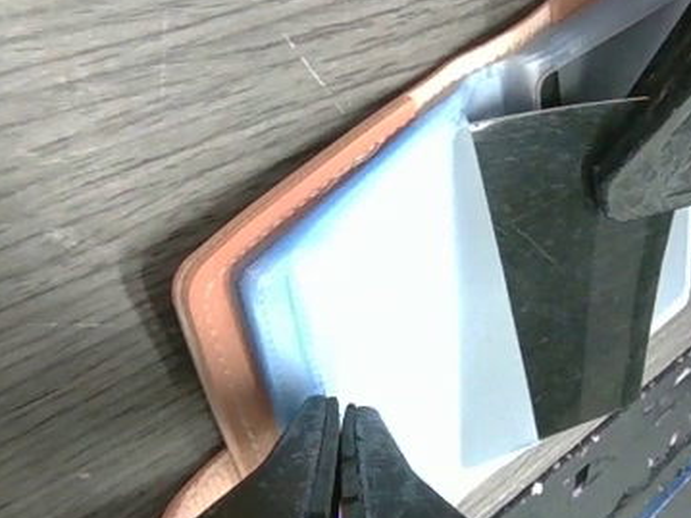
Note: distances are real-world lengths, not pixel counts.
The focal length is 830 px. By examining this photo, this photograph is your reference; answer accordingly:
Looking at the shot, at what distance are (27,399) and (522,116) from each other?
10.3 cm

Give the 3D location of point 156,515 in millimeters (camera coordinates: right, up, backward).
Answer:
(-33, -44, -141)

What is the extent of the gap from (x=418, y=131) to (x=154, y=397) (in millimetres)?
66

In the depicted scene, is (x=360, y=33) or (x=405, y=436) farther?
(x=405, y=436)

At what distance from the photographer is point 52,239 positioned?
115 mm

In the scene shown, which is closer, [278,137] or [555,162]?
[278,137]

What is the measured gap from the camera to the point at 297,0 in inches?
5.22

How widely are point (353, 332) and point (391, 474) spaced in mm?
52

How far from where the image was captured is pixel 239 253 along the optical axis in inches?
5.19

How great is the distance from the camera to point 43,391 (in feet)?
0.392

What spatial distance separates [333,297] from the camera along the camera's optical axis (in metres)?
0.145

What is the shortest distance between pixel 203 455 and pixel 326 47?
73 mm

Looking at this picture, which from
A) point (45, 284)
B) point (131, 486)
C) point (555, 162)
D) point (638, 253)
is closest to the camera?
point (45, 284)

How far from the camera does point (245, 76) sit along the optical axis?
0.129m

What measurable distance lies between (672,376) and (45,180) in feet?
0.790

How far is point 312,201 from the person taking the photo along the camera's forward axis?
14.0cm

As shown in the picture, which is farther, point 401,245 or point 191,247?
point 401,245

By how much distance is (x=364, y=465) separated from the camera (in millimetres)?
106

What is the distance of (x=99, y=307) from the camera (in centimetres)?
12.2

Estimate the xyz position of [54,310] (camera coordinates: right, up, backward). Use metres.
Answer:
(-0.041, -0.007, -0.117)

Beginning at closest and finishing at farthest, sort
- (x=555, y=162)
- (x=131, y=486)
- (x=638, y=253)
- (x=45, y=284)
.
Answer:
(x=45, y=284), (x=131, y=486), (x=555, y=162), (x=638, y=253)

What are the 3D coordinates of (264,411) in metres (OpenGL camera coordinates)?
(-0.014, -0.026, -0.143)

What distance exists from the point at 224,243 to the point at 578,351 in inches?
4.03
